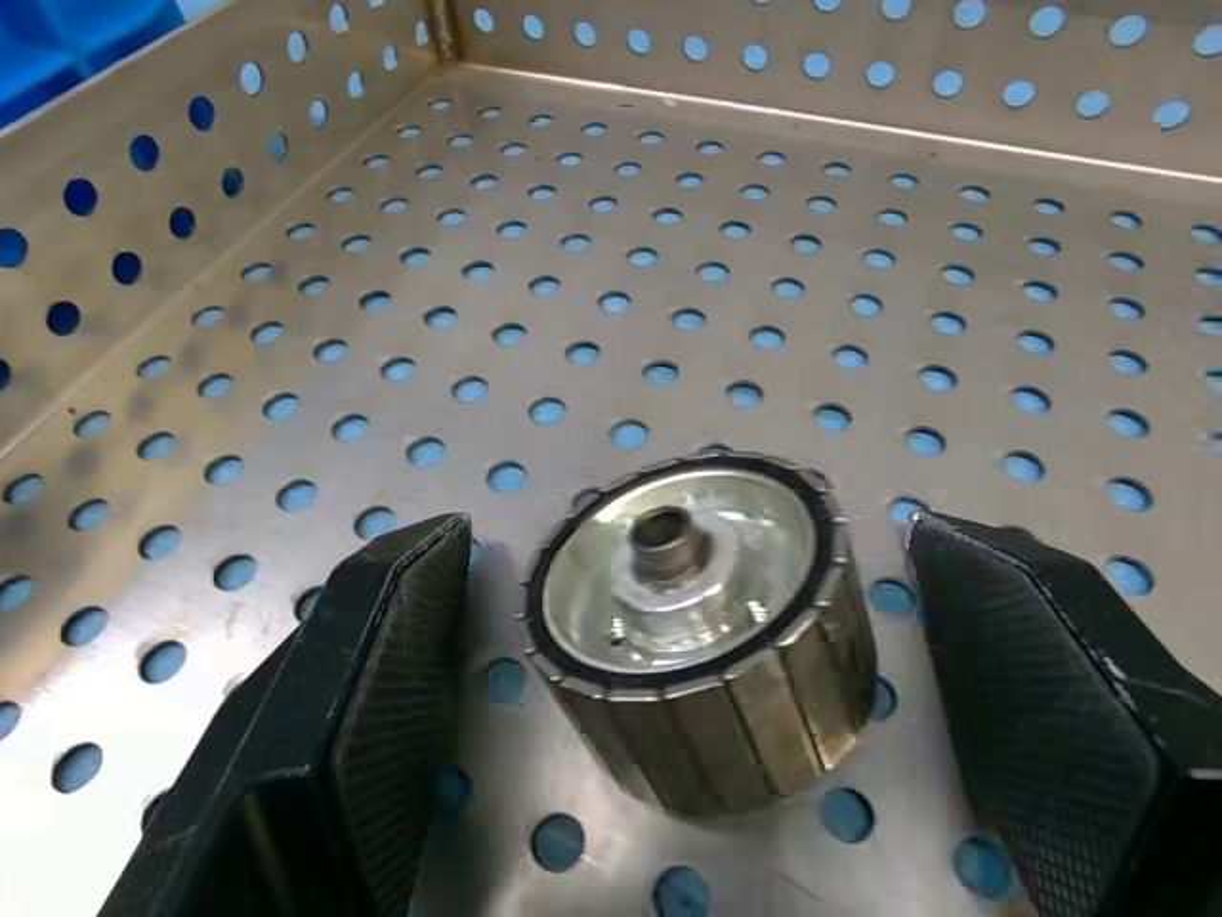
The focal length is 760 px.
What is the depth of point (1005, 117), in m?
0.172
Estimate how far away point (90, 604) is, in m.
0.111
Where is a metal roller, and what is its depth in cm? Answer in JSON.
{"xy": [697, 625], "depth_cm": 7.6}
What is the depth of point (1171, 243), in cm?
15.0
